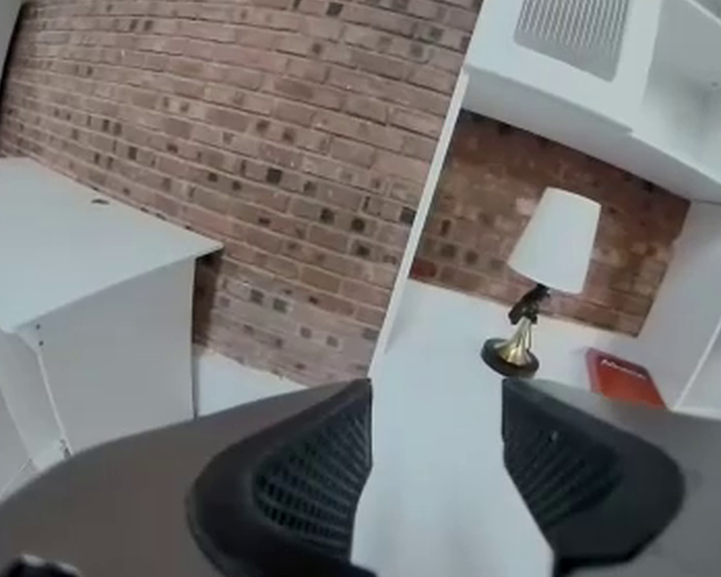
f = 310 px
The depth of point (645, 280) exceeds that of point (554, 493) by 24.4 in.
The depth of point (509, 224) exceeds that of point (558, 484) by 25.9 in.
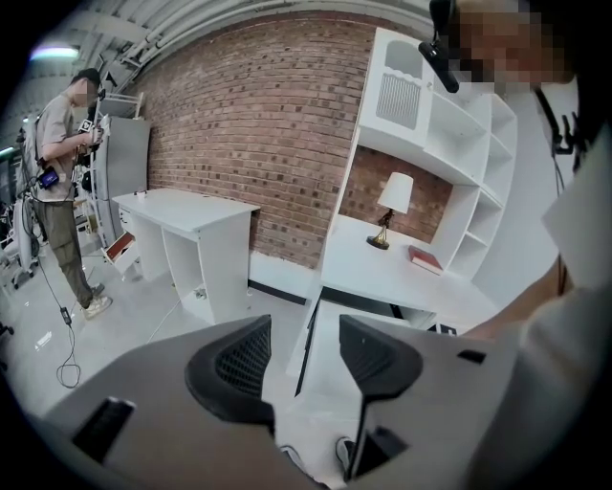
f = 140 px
The depth of point (331, 118) exceeds that of point (396, 144) by 7.6 in.
The depth of point (242, 202) exceeds that of point (188, 225) by 20.5 in.
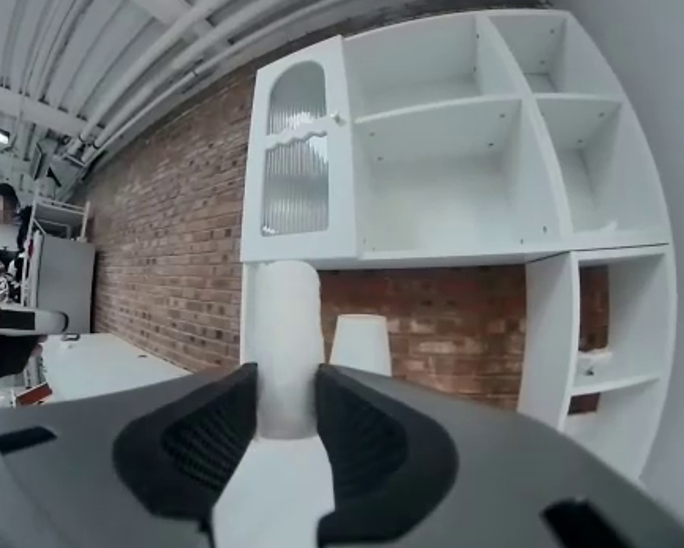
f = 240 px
The depth of point (234, 332) exceeds that of point (269, 281) by 32.6 in.
The depth of point (73, 289) exceeds that of point (319, 237) by 29.7 in.
